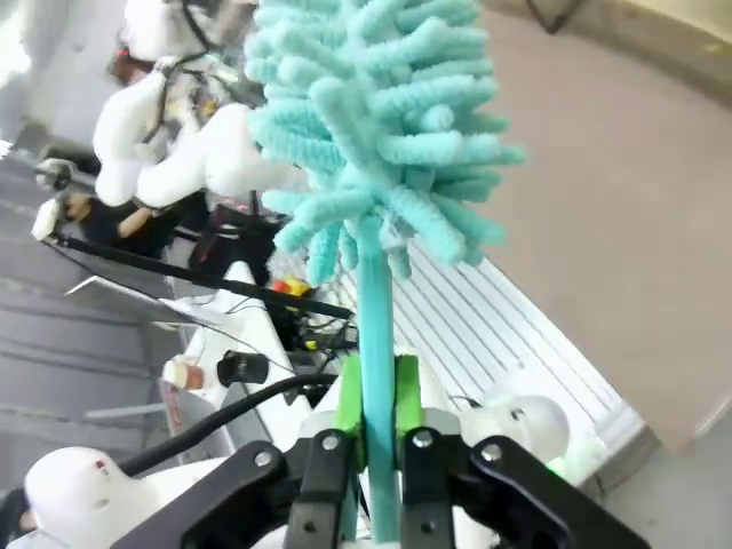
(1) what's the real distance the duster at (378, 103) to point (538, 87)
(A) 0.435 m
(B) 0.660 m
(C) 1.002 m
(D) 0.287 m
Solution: B
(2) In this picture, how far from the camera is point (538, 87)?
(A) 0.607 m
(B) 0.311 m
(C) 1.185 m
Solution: A
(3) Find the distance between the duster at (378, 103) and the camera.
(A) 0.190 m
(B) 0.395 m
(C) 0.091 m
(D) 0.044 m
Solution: C
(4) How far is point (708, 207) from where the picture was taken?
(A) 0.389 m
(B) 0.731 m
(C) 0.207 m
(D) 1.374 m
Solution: A
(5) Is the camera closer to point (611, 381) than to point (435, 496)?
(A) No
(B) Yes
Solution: A
